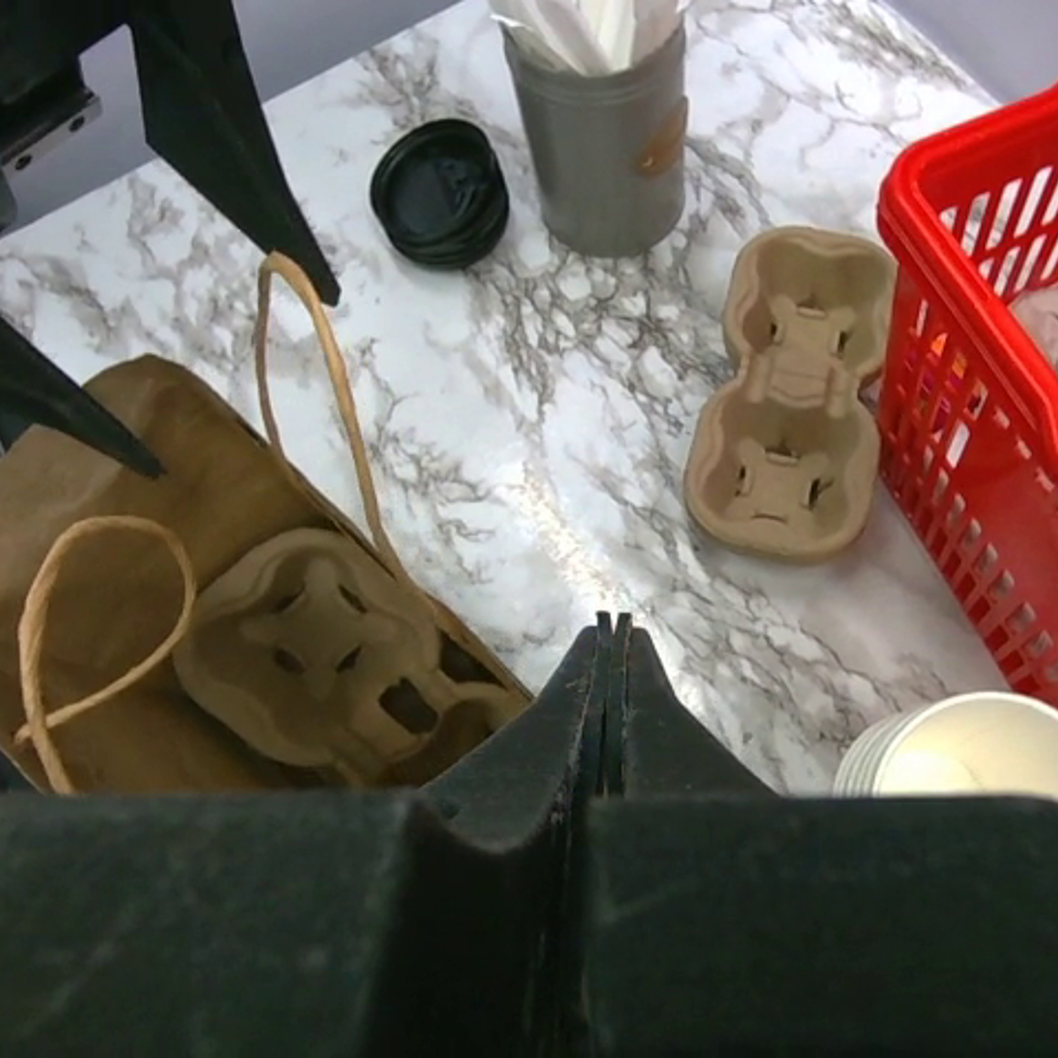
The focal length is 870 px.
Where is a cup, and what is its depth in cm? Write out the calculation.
Position in the image: (605, 133)
Edges: (529, 146), (681, 141)
Span in pixels = sqrt((681 - 529)^2 + (146 - 141)^2) = 152 px
Real span: about 9.7 cm
Depth = focal length * real span / span in pixels = 870 * 9.7 / 152 = 55.5 cm
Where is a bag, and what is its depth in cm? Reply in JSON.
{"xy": [60, 523], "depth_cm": 31.2}
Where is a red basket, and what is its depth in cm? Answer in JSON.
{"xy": [1039, 188], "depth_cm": 40.4}
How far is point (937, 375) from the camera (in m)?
0.388
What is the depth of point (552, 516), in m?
0.550
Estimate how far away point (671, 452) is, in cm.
56.2
